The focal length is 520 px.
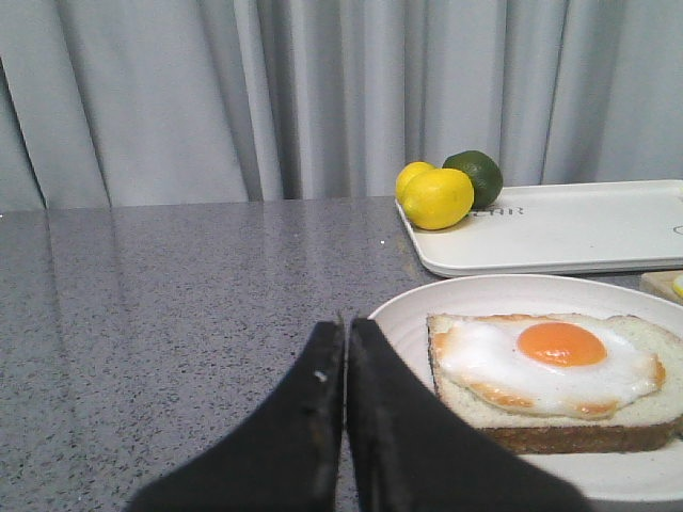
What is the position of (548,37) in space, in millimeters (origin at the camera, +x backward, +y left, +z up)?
(-657, -256, 242)

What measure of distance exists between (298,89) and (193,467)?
2.198 ft

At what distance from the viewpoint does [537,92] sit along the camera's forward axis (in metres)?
0.679

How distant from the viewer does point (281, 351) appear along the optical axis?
33.1 cm

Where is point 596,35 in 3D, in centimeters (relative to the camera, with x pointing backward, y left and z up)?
(-67.4, -32.4, 25.1)

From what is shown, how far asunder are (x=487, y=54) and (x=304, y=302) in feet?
1.426

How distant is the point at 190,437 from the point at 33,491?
0.068 metres

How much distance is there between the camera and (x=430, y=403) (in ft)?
0.265

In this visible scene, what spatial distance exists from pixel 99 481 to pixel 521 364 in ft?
0.659

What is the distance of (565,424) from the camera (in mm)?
224

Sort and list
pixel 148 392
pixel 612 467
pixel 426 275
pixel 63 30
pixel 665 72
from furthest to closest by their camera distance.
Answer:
pixel 665 72, pixel 63 30, pixel 426 275, pixel 148 392, pixel 612 467

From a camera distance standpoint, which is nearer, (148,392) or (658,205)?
(148,392)

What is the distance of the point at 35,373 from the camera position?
32.5cm

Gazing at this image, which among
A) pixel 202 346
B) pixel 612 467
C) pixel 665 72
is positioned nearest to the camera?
pixel 612 467

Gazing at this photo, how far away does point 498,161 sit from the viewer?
2.339 feet

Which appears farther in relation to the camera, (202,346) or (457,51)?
(457,51)

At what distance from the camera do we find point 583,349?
0.861 feet

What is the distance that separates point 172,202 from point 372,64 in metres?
0.328

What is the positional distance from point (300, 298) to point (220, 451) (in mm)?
340

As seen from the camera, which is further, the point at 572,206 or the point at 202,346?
the point at 572,206

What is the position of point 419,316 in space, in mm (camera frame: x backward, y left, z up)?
(-338, -50, -54)

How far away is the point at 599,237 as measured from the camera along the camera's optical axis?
49.7 centimetres

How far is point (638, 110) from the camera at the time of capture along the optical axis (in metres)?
0.741
